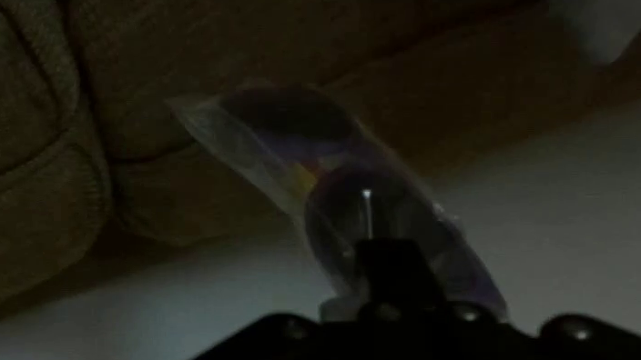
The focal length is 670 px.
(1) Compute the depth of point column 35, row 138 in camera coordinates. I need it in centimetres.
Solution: From the viewpoint of this photo, point column 35, row 138 is 32.3 cm away.
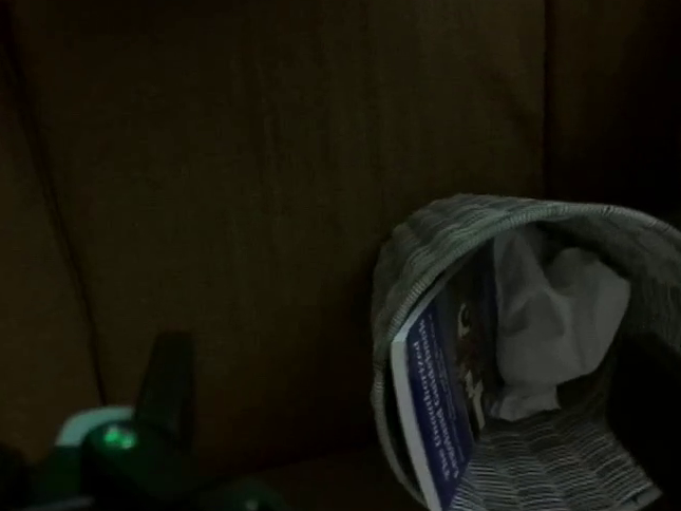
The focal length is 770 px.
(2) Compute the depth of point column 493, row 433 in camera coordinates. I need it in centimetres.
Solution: From the viewpoint of this photo, point column 493, row 433 is 75.0 cm away.
